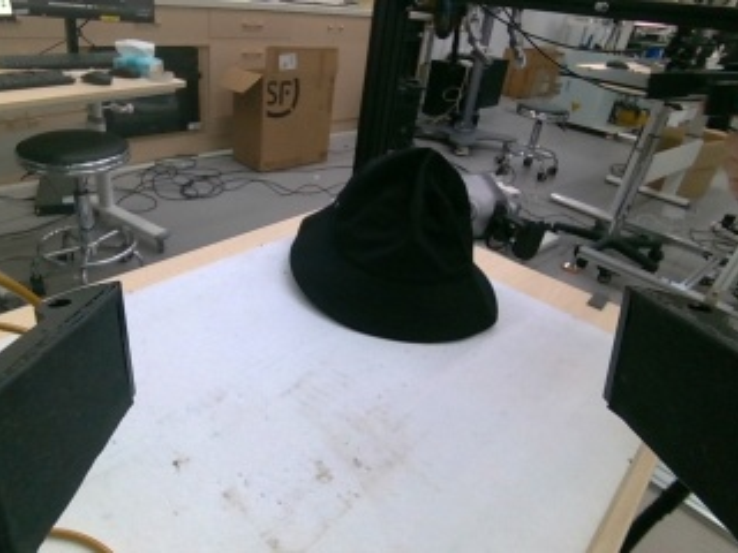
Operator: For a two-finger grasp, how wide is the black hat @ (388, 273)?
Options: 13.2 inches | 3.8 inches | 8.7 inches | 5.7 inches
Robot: 8.7 inches
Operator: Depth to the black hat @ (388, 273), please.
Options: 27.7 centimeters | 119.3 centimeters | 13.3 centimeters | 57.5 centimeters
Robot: 57.5 centimeters
